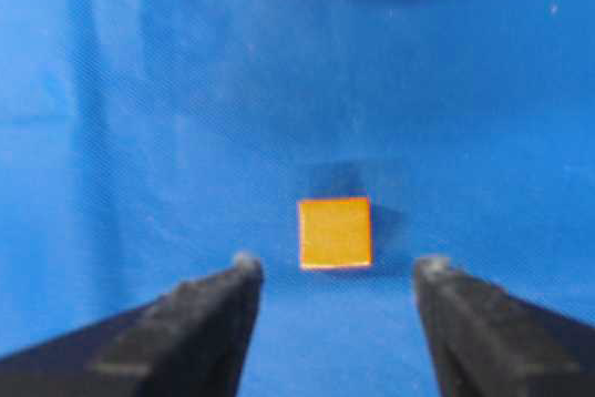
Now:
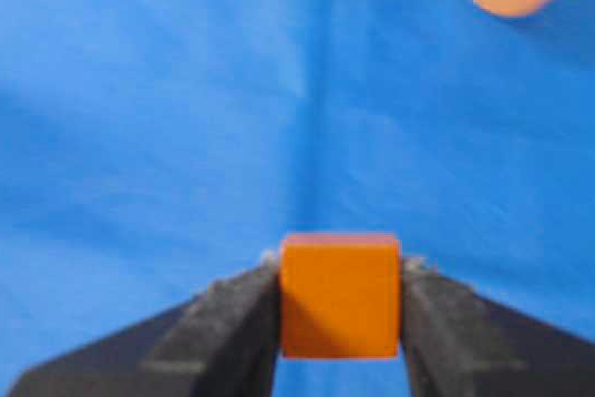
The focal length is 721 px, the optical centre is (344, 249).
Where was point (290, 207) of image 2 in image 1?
[90, 257]
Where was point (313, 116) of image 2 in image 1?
[95, 140]
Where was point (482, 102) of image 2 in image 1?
[299, 76]
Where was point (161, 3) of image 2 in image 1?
out of view
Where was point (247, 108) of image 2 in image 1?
[14, 147]
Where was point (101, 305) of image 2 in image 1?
out of view
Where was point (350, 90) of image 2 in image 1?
[134, 97]
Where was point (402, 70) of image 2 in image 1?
[192, 59]
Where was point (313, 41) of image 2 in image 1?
[76, 50]
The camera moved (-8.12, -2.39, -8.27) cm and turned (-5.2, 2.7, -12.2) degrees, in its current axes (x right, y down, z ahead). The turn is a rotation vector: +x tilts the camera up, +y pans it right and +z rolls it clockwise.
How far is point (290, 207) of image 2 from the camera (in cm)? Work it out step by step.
Same point in image 1: (90, 257)
Lens distortion: small
Corrected for the turn = (90, 257) rotated by (5.2, -2.7, 12.2) degrees = (61, 133)
Parallax in x = 61 - 290 = -229 px
Pixels from centre = 61 - 344 = -283 px
Depth = (focal length * move right - pixels from centre * move ahead) / parallax = (721 * (-8.12) - (-283) * (-8.27)) / (-229) = (-5854.52 - 2340.41) / (-229) = -8194.93 / (-229) = 35.8 cm
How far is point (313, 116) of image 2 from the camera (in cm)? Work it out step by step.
Same point in image 1: (95, 140)
Lens distortion: small
Corrected for the turn = (95, 140) rotated by (5.2, -2.7, 12.2) degrees = (88, 14)
Parallax in x = 88 - 313 = -225 px
Pixels from centre = 88 - 344 = -256 px
Depth = (focal length * move right - pixels from centre * move ahead) / parallax = (721 * (-8.12) - (-256) * (-8.27)) / (-225) = (-5854.52 - 2117.12) / (-225) = -7971.64 / (-225) = 35.4 cm
